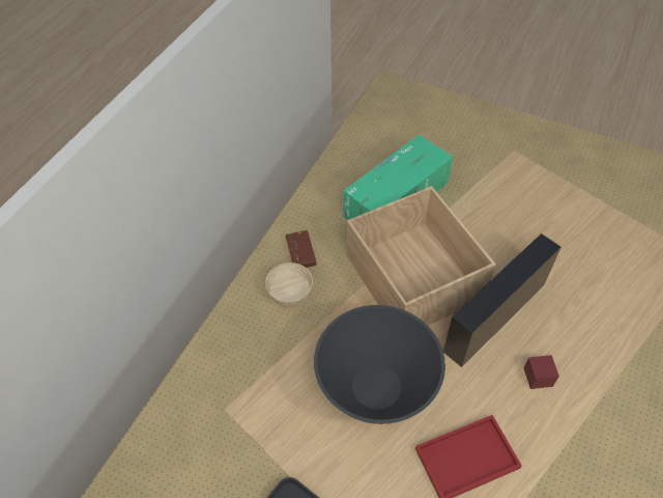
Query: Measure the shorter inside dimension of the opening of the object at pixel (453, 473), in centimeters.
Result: Roughly 7cm
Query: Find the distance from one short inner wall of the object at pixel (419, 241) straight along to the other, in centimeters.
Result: Roughly 16cm
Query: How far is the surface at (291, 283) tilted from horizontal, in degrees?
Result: Roughly 0°
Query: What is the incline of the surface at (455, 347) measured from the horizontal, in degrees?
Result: Roughly 90°
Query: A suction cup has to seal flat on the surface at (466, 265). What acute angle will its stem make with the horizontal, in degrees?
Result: Roughly 0°
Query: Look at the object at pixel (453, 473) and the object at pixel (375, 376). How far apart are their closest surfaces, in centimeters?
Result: Roughly 4cm
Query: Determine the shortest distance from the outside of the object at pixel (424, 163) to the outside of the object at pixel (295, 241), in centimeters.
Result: Roughly 7cm
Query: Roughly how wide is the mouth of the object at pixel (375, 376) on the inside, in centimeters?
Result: Roughly 16cm
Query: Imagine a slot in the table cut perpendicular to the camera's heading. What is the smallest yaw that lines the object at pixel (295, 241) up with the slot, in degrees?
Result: Roughly 76°
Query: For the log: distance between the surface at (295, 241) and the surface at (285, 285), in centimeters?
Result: Roughly 8cm
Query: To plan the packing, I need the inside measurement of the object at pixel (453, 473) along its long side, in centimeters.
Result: Roughly 11cm
